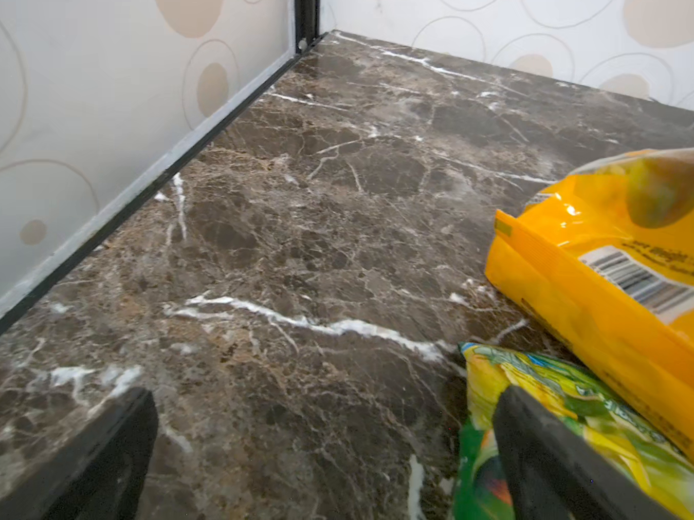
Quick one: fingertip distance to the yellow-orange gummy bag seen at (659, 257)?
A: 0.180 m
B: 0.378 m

A

